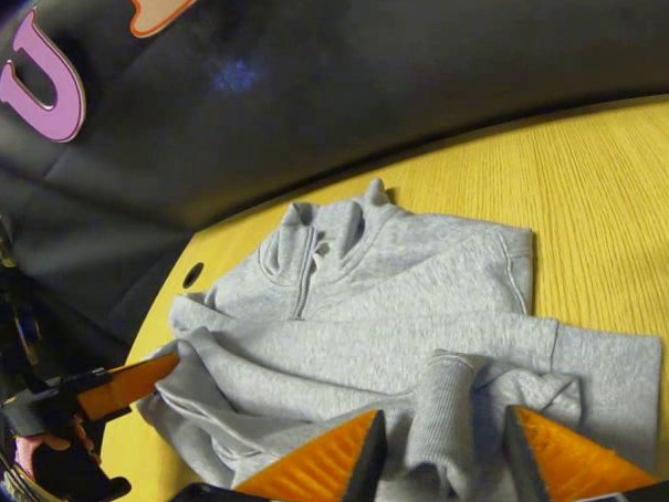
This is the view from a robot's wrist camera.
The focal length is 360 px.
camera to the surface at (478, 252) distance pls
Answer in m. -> Estimated at 0.204 metres.
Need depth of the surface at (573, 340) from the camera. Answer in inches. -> About 5.6 inches.
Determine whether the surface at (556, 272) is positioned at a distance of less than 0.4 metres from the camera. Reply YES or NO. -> YES
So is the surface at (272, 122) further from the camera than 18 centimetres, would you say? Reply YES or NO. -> YES
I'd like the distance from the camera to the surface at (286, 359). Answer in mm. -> Around 245 millimetres.
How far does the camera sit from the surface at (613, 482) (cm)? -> Depth: 5.5 centimetres.
